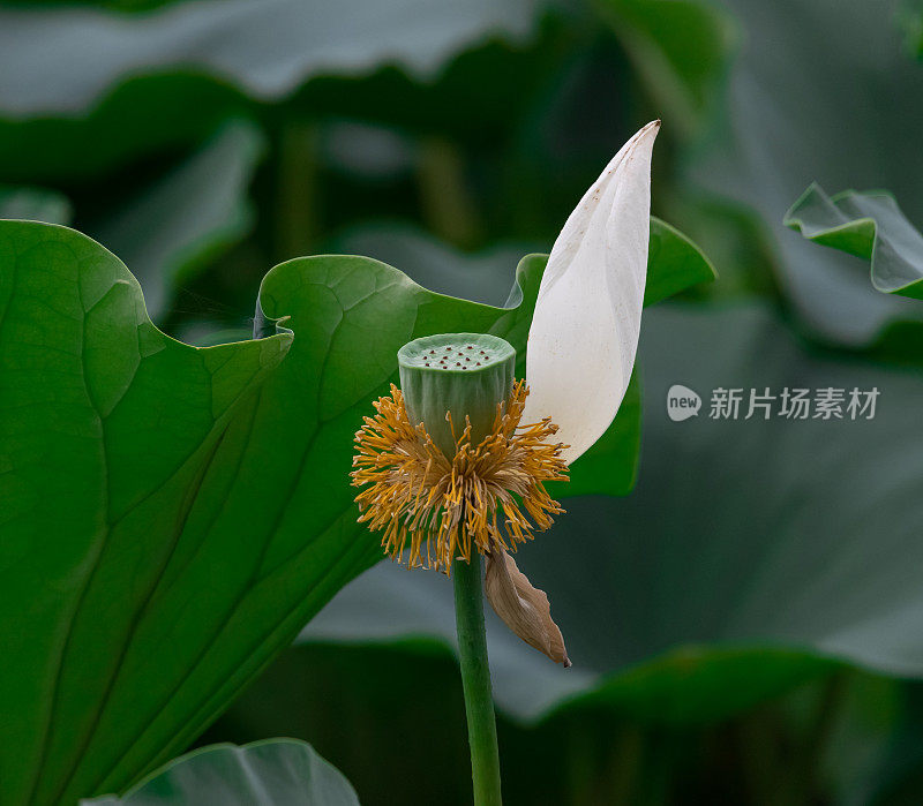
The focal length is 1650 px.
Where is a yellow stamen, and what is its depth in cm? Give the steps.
Position in the image: (456, 482)
Edges: (354, 484), (567, 477)
Span in the image = sqrt((567 - 354)^2 + (484 - 477)^2) = 213 px
Actual span: about 6.2 cm
Distance from the camera = focal length * actual span / span in the image = 1650 * 6.2 / 213 = 48.0 cm
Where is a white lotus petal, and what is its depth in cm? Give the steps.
Position in the image: (592, 302)
Edges: (564, 457), (647, 125)
Span in the image = sqrt((647 - 564)^2 + (457 - 125)^2) = 342 px
Actual span: about 10.2 cm
Distance from the camera = focal length * actual span / span in the image = 1650 * 10.2 / 342 = 49.2 cm
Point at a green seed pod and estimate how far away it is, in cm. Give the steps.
Position in the image: (456, 383)
Edges: (409, 416), (509, 344)
Span in the image = sqrt((509 - 409)^2 + (416 - 344)^2) = 123 px
Actual span: about 3.5 cm
Distance from the camera = focal length * actual span / span in the image = 1650 * 3.5 / 123 = 47.0 cm
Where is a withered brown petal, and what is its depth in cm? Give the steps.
Position in the image: (523, 607)
Edges: (487, 556), (565, 668)
Span in the image = sqrt((565 - 487)^2 + (668 - 556)^2) = 136 px
Actual span: about 4.1 cm
Distance from the camera = focal length * actual span / span in the image = 1650 * 4.1 / 136 = 49.7 cm
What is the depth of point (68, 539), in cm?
59.5
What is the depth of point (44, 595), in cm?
60.4
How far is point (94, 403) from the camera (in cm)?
56.8
